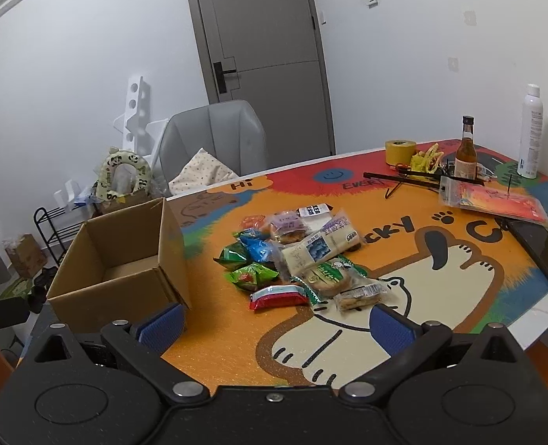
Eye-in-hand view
How far is the surface at x=217, y=356 to the surface at x=434, y=92 in centimeters?
Answer: The distance separating the surface at x=217, y=356 and the surface at x=434, y=92 is roughly 115.0 centimeters.
How far is the surface at x=305, y=357 to the surface at x=198, y=264 in centimeters?
Answer: The distance separating the surface at x=305, y=357 and the surface at x=198, y=264 is roughly 24.1 centimeters.
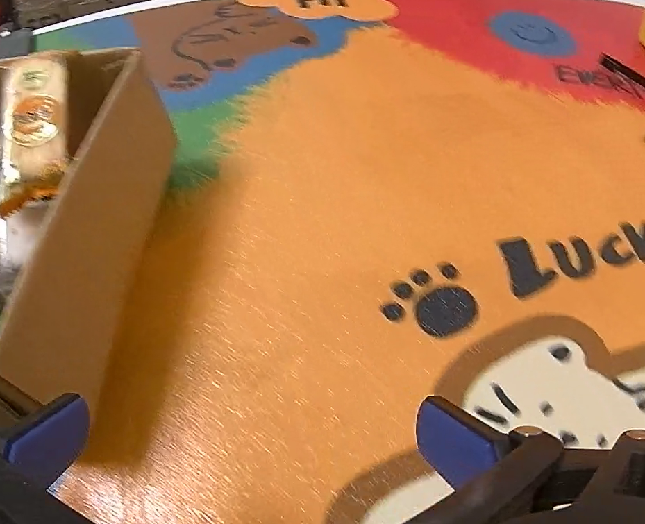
How far is the surface at x=406, y=173 to the surface at x=169, y=7 in centimeters?
Answer: The distance separating the surface at x=406, y=173 and the surface at x=169, y=7 is roughly 34.8 centimeters.
How far is the surface at x=591, y=426 to the surface at x=605, y=179 in centimeters?
Answer: The distance separating the surface at x=591, y=426 and the surface at x=605, y=179 is roughly 18.9 centimeters.
